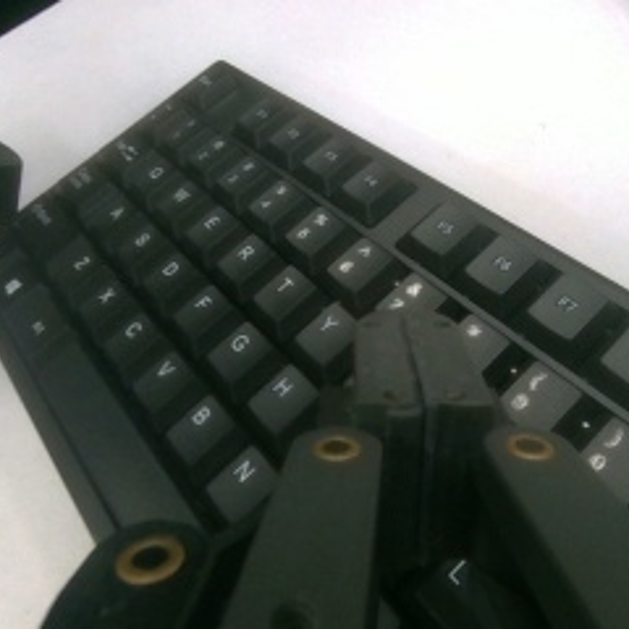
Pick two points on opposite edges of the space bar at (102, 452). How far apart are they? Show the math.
Real size ≈ 1.6 cm
Edges: (81, 467), (135, 430)
Size in pixels = √((135 - 81)² + (467 - 430)²) = 65 px
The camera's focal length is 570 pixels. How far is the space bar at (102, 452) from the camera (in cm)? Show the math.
Distance = focal length × real size / size in pixels = 570 × 1.6 / 65 = 14.0 cm
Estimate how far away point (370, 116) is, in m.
0.217
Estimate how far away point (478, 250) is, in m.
0.146
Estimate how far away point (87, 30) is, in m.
0.312
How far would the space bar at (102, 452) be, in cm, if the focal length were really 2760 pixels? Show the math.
Distance = focal length × real size / size in pixels = 2760 × 1.6 / 65 = 67.9 cm
